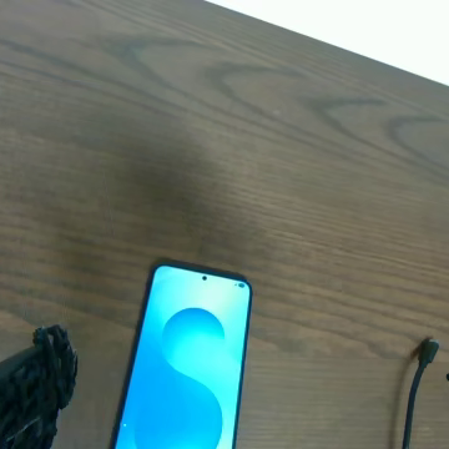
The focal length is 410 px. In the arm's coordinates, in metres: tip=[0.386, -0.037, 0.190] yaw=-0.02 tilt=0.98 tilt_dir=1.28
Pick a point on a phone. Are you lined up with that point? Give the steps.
Phone: at (182, 388)
Going straight down, the gripper lands at: (149, 405)
Offset right in the image ≈ 0.019 m
Offset up in the image ≈ 0.010 m
Image right, in the arm's axes = (cos(yaw), sin(yaw)) = (cos(-0.02), sin(-0.02)) = (1.000, -0.020)
Image up, in the arm's axes = (-sin(yaw), cos(yaw)) = (0.020, 1.000)
Move = offset right × image right + offset up × image up = 0.019 × (1.000, -0.020) + 0.010 × (0.020, 1.000) = (0.019, 0.010) m
New position = tip + move = (0.386, -0.037) + (0.019, 0.010) = (0.405, -0.027) m
Distance to move = √(0.019² + 0.010²) = 0.021 m
Lined up (within 0.02 m)? 0.021 ≥ 0.02, so no
